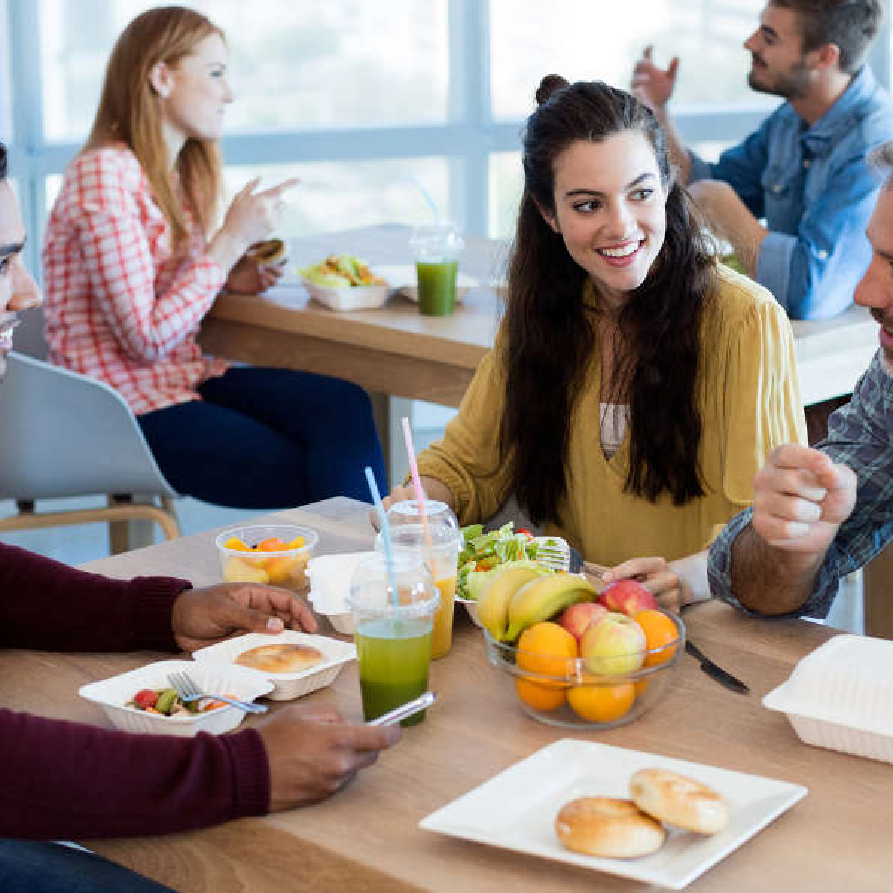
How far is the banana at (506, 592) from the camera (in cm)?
159.1
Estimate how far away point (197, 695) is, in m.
1.589
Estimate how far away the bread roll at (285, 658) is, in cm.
165.9
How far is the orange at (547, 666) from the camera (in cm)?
152.1
